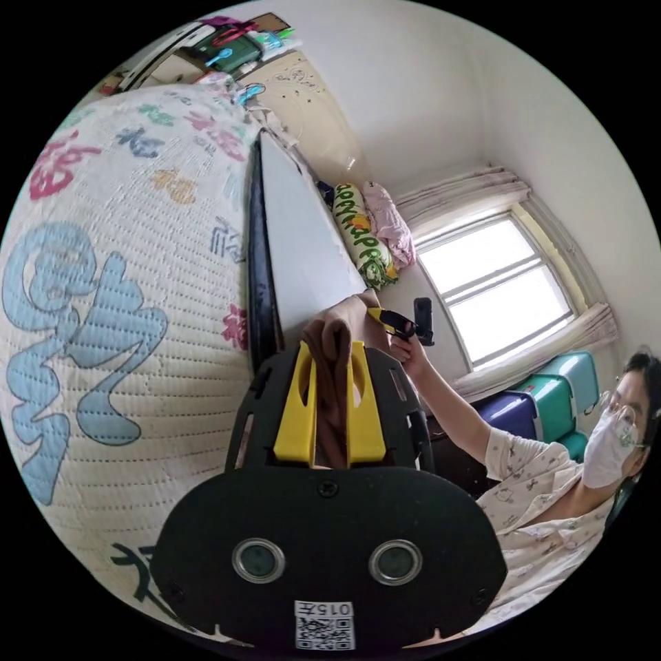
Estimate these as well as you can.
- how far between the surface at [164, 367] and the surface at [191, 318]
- About 0.043m.
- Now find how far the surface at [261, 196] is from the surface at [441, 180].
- About 2.213m.
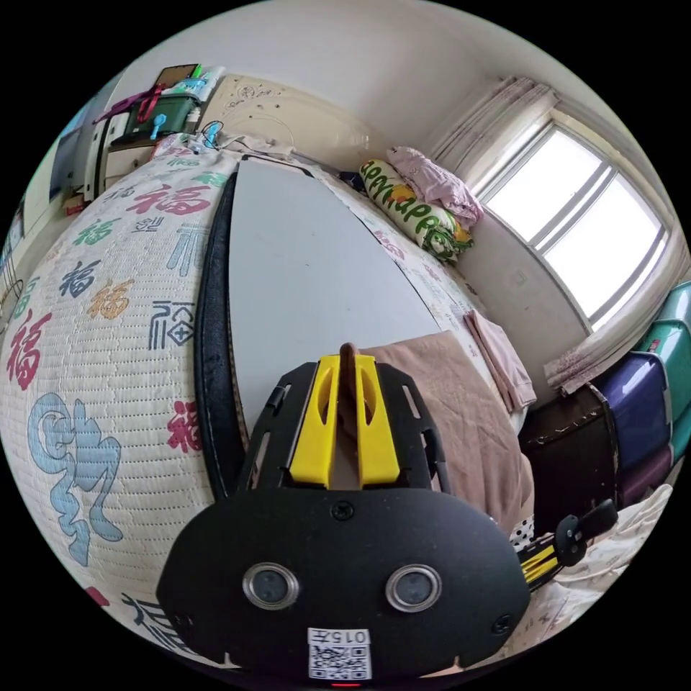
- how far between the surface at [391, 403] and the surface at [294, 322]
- About 0.165m.
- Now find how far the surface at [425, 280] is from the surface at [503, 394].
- About 0.433m.
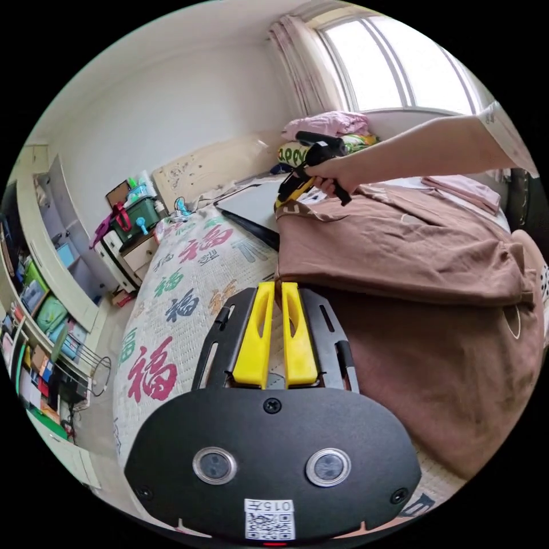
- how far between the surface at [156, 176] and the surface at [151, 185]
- About 0.106m.
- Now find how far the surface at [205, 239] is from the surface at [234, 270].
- About 0.279m.
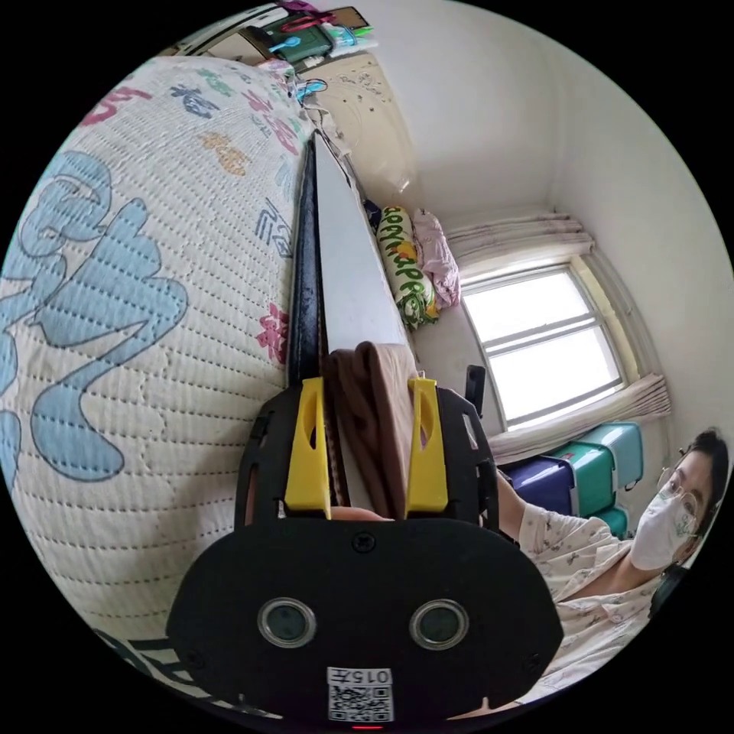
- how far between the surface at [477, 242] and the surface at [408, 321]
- About 1.053m.
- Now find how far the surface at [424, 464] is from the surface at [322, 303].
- About 0.168m.
